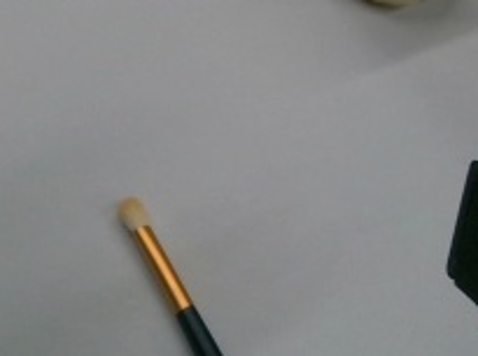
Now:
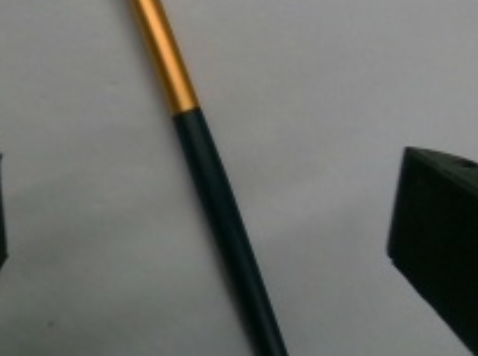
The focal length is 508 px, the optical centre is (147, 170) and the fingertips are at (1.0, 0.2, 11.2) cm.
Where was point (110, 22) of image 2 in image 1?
[125, 257]
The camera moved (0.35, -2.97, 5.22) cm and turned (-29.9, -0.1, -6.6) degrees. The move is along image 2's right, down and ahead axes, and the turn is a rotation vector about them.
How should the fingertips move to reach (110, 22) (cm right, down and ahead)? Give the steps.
Match in image 1: (125, 257)
Lens distortion: small
Corrected for the turn = (125, 257) rotated by (29.9, 0.1, 6.6) degrees = (131, -19)
Parallax in y = -19 - 22 = -41 px
Pixels from centre = -19 - 170 = -189 px
Depth = (focal length * move down - pixels from centre * move ahead) / parallax = (508 * (-2.97) - (-189) * 5.22) / (-41) = (-1508.76 - (-986.58)) / (-41) = -522.18 / (-41) = 12.7 cm
Right of the camera = (x - centre x) * depth / focal length = (110 - 147) * 12.7 / 508 = -0.9 cm
Down from the camera = (y - centre y) * depth / focal length = (22 - 170) * 12.7 / 508 = -3.7 cm
Offset = (right, down, depth) - fingertips = (-0.9, -3.7, 12.7) - (1.0, 0.2, 11.2) = (-1.9, -3.9, 1.5) cm
Between the fingers? no
